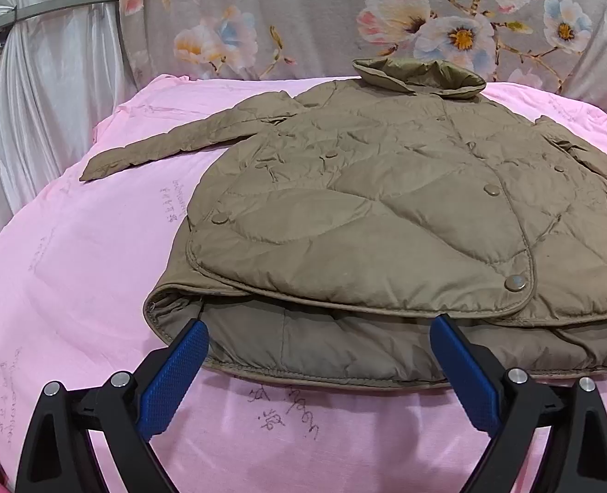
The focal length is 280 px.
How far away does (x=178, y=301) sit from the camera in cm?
14.6

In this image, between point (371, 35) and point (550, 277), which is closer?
point (550, 277)

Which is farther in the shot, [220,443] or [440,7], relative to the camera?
[440,7]

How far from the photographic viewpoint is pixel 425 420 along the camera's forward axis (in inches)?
4.22

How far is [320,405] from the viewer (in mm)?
124

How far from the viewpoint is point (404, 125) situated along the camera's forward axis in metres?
0.329

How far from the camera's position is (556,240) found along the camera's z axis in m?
0.135

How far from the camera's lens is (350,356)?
120 mm

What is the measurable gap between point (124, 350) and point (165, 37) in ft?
2.830

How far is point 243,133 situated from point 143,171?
0.551ft

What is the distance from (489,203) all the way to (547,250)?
5.3cm

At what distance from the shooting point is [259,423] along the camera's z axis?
0.120m

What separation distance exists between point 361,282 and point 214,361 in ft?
0.273

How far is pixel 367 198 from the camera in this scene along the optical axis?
0.638 ft

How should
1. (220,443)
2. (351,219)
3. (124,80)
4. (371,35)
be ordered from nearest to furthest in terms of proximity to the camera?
(220,443), (351,219), (371,35), (124,80)

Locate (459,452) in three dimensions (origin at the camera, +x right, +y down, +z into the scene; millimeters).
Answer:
(70, 97, 90)

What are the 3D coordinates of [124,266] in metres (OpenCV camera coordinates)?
(-0.162, 0.020, 0.220)

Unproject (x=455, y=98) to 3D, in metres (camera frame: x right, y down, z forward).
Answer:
(0.274, -0.268, 0.412)

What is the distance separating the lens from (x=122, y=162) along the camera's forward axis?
15.82 inches

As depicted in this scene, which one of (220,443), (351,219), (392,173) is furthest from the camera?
(392,173)

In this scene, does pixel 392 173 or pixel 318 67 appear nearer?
pixel 392 173

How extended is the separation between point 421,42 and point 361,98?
296 millimetres

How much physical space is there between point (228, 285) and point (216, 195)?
4.56 inches
